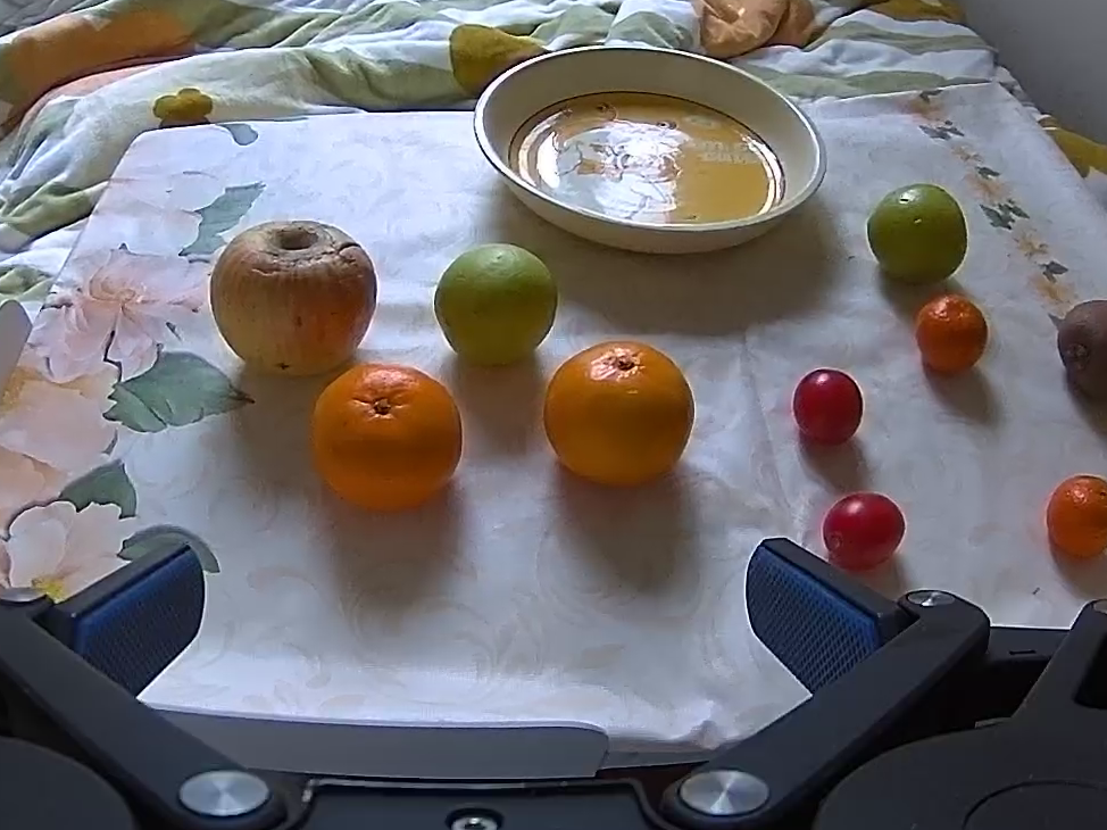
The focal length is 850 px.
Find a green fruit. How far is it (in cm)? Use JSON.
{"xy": [496, 293], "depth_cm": 34.5}
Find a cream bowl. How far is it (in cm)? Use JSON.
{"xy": [559, 77], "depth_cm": 50.8}
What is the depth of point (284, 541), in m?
0.313
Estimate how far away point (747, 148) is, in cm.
48.1
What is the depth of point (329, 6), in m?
0.990
